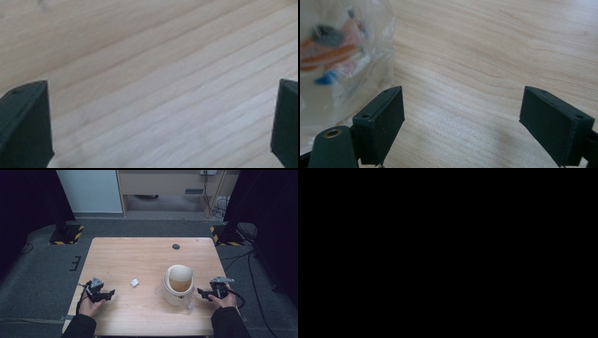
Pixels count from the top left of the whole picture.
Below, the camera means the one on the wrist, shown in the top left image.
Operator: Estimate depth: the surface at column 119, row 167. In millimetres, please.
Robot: 132 millimetres
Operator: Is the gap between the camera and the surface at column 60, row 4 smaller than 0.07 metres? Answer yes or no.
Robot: no
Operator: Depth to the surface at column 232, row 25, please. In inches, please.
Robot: 6.7 inches
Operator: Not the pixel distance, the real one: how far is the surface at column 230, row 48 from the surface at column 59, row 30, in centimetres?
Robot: 8.3 centimetres
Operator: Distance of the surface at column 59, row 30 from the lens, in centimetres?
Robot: 15.9 centimetres
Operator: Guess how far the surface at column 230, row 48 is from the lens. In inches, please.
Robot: 6.4 inches
